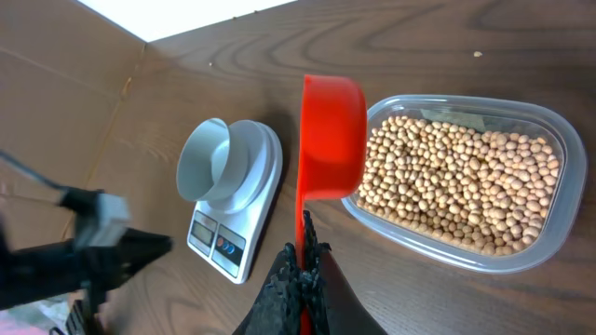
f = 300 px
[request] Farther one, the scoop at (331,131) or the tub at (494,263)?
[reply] The tub
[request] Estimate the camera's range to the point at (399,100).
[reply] 10.2 inches
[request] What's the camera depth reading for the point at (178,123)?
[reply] 27.0 inches
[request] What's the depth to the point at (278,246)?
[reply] 15.4 inches
